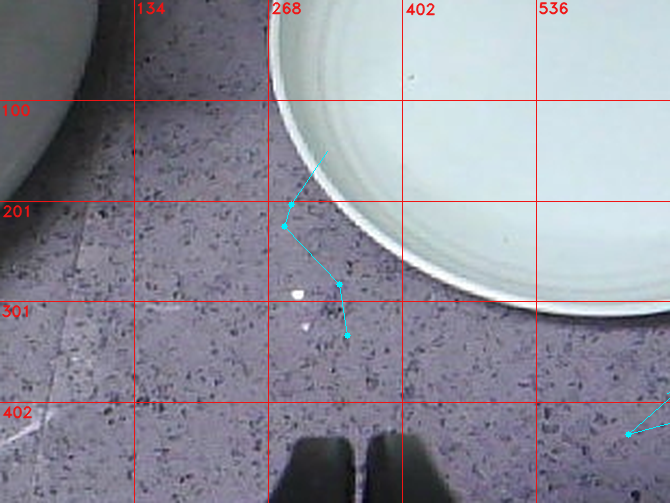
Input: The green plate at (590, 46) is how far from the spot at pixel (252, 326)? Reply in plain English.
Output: Close to 14.4 centimetres.
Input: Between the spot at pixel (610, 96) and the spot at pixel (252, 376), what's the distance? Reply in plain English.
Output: Straight line: 14.5 centimetres.
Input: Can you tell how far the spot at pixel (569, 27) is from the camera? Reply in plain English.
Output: Somewhere near 35.8 centimetres.
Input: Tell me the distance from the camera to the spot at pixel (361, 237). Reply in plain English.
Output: It's roughly 34.0 centimetres from the lens.
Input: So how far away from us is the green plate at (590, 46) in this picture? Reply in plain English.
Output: Close to 35.5 centimetres.
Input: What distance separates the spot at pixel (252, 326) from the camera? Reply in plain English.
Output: Close to 33.1 centimetres.
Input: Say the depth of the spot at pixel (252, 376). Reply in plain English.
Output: Depth: 32.4 centimetres.
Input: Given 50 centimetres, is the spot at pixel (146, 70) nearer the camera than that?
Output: Yep
